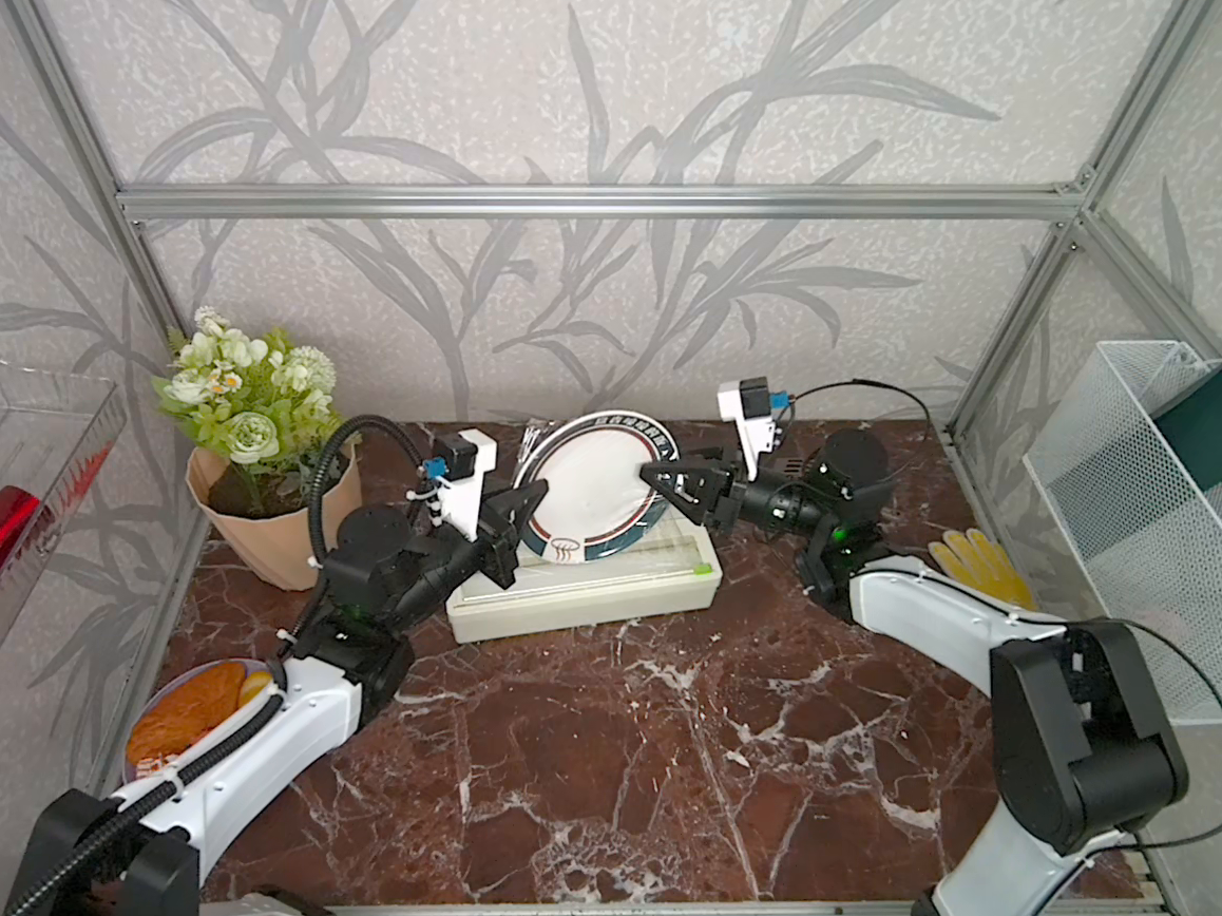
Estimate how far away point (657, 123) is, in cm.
91.6
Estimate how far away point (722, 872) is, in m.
0.820
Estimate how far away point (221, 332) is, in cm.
87.9
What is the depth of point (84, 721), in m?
0.935
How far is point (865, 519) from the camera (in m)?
0.701
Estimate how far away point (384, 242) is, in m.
1.029
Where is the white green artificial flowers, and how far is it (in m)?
(252, 400), 0.869 m
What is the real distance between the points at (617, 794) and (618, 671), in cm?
15.3
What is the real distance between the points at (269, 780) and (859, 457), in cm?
53.5
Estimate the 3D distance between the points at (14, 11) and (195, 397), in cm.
41.4
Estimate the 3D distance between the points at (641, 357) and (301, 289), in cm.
50.1
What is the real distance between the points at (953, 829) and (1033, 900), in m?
0.305
